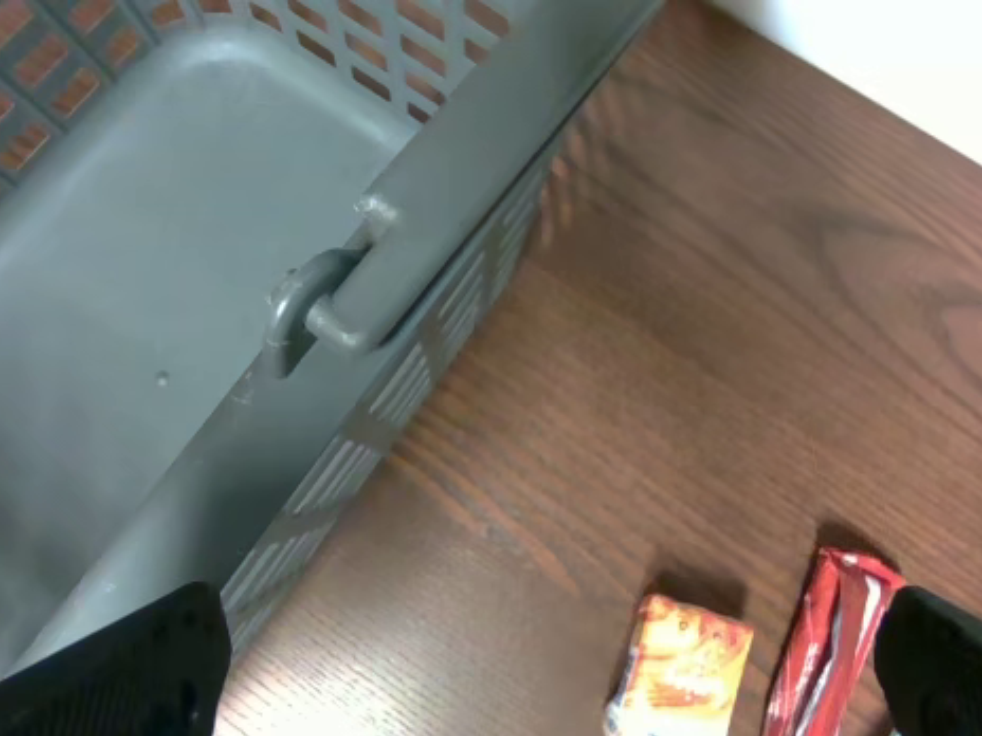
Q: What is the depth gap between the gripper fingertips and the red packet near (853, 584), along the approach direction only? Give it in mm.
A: Something like 196 millimeters.
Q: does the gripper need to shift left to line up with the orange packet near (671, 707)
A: no
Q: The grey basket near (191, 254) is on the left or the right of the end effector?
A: Easy: left.
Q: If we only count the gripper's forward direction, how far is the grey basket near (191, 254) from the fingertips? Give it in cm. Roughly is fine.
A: I'd say 26 centimeters.
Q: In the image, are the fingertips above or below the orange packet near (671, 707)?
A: In the image, the fingertips are above the orange packet near (671, 707).
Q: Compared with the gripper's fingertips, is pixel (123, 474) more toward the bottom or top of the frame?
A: Pixel (123, 474) is nearer the top of the frame than the gripper's fingertips.
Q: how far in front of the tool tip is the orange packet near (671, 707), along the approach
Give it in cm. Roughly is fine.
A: Approx. 15 centimeters.
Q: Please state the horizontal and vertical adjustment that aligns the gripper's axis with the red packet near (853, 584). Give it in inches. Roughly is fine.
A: It's 6 inches right and 7 inches down in the gripper's frame.
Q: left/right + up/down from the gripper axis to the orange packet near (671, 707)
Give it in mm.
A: It's 59 millimeters right and 207 millimeters down.
